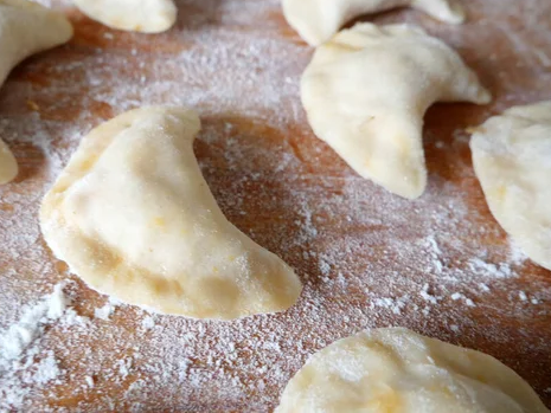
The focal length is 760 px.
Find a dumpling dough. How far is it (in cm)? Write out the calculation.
Location: (157, 224)
Opposite edges: (74, 155), (273, 311)
Size in the image = √((273 - 74)² + (311 - 155)²) = 253 px
Physical size ≈ 7.6 cm
Distance from the camera = focal length × physical size / size in the image = 760 × 7.6 / 253 = 22.8 cm
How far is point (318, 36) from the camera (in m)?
0.299
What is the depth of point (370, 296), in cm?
23.8
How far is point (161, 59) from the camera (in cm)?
28.8
